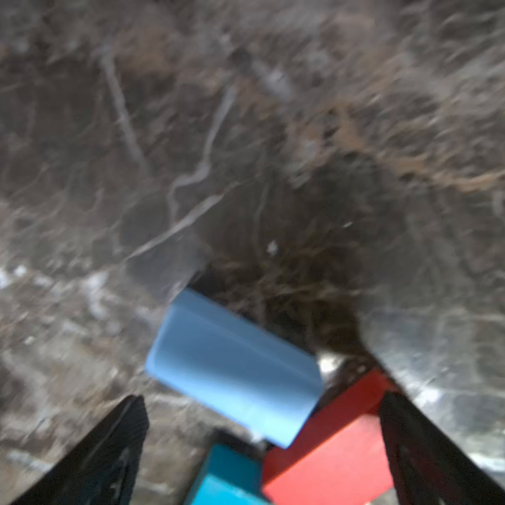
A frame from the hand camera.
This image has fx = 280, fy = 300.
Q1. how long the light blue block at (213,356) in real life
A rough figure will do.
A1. 6cm.

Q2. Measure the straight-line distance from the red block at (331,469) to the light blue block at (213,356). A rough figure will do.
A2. 6cm.

